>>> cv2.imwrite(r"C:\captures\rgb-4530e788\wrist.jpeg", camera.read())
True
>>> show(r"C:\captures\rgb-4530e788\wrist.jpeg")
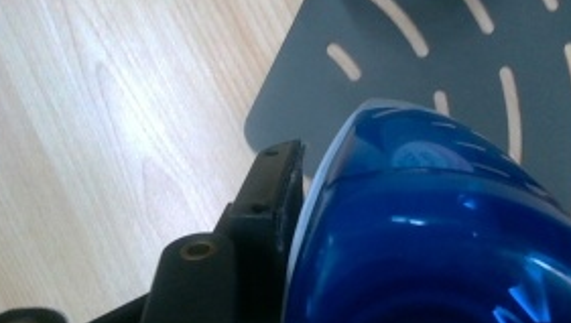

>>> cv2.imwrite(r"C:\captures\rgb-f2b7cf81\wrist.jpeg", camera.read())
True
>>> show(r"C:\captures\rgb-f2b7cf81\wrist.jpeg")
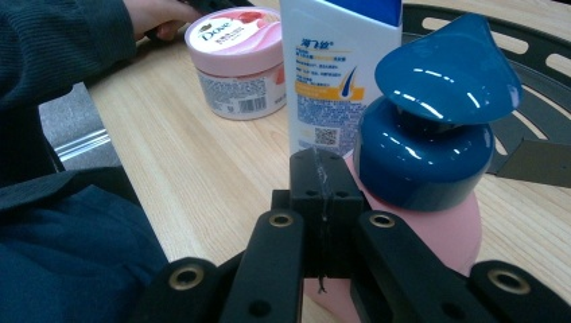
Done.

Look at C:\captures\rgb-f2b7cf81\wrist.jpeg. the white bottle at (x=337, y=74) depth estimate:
13.7 cm.
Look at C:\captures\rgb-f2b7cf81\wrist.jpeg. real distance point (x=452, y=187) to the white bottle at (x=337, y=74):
7.0 cm.
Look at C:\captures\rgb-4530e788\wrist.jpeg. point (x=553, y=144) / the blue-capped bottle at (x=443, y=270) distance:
21.6 cm.
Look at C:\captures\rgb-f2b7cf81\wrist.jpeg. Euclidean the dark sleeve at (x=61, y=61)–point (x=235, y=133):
20.4 cm.
